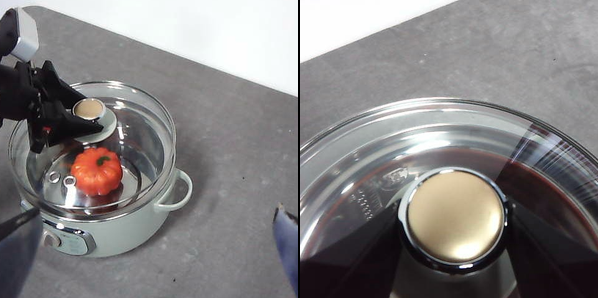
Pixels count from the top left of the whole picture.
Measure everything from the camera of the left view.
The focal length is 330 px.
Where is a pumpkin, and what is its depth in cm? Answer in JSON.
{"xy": [96, 169], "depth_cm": 50.4}
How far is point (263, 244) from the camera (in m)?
0.556
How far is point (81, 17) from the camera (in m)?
0.951
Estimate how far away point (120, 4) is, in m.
0.855
